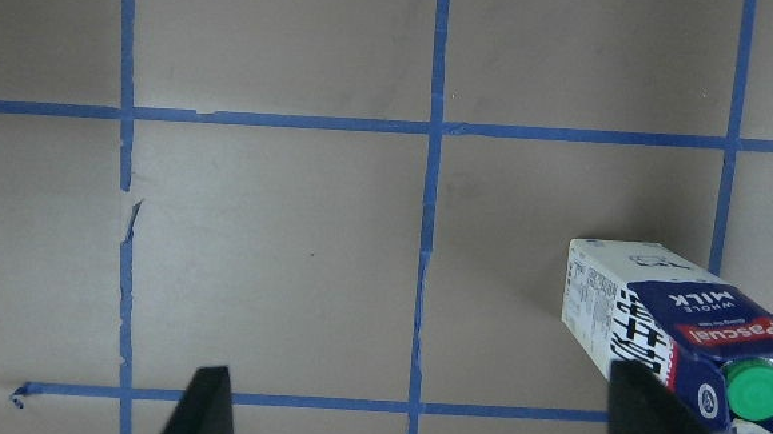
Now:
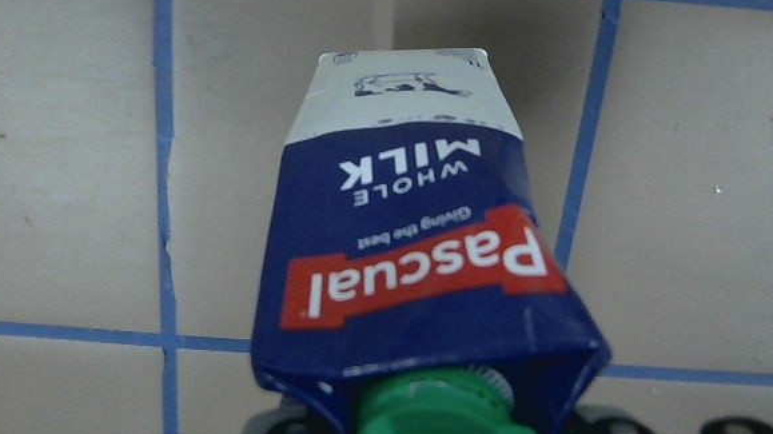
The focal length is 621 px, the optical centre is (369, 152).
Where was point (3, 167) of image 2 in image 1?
[310, 277]
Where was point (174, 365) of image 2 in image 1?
[415, 427]
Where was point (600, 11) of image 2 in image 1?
[722, 159]
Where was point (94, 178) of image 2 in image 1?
[373, 283]
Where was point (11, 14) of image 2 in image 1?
[331, 172]
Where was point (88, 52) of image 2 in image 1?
[379, 196]
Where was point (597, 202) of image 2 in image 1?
hidden
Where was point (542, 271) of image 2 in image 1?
moved
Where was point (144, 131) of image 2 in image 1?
[412, 249]
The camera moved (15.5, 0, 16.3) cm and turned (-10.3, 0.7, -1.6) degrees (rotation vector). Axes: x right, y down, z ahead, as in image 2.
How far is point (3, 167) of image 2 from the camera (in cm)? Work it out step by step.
Same point in image 1: (310, 277)
Lens distortion: small
With the camera's turn undone = (310, 277) rotated by (10.3, -0.7, 1.6) degrees = (302, 162)
Shift in x = 302 - 3 = 299 px
Pixels from centre = 302 - 369 = -67 px
Depth = (focal length * move right - pixels from centre * move ahead) / shift = (621 * 15.5 - (-67) * 16.3) / 299 = (9625.5 - (-1092.1)) / 299 = 10717.6 / 299 = 35.8 cm
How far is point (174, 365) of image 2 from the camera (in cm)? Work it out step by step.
Same point in image 1: (415, 427)
Lens distortion: small
With the camera's turn undone = (415, 427) rotated by (10.3, -0.7, 1.6) degrees = (399, 303)
Shift in x = 399 - 174 = 225 px
Pixels from centre = 399 - 369 = 30 px
Depth = (focal length * move right - pixels from centre * move ahead) / shift = (621 * 15.5 - 30 * 16.3) / 225 = (9625.5 - 489) / 225 = 9136.5 / 225 = 40.6 cm
